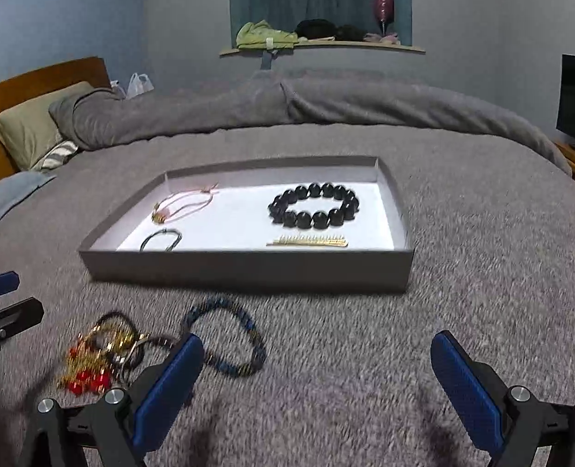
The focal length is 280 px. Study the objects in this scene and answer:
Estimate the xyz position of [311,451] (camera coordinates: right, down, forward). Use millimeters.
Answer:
(9, 97, 100)

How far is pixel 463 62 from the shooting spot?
5.420 feet

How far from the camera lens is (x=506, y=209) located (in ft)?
0.837

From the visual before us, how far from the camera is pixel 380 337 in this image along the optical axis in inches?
5.82

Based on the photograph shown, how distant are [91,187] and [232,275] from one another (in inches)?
20.73

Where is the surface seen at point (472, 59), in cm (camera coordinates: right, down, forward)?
(143.3, -147.2, 161.2)

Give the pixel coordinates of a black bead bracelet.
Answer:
(314, 203)

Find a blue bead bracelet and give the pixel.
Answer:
[228,341]

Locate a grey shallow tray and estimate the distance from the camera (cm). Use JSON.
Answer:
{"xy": [249, 269], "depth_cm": 18.9}

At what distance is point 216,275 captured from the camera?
7.77 inches

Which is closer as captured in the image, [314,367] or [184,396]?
[184,396]

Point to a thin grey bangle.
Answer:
(162, 239)

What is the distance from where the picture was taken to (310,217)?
26.1cm

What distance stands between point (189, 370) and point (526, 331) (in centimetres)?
19.1

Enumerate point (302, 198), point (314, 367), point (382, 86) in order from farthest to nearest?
point (382, 86), point (302, 198), point (314, 367)

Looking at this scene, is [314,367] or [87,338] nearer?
[314,367]

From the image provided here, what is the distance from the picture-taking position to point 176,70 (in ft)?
6.755

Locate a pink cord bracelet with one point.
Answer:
(184, 206)

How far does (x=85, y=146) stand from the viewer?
912mm

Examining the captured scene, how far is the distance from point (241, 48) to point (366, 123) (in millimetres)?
1826

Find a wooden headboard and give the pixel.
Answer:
(4, 94)

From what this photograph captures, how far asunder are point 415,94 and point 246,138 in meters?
0.439

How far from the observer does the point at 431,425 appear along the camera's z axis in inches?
3.87
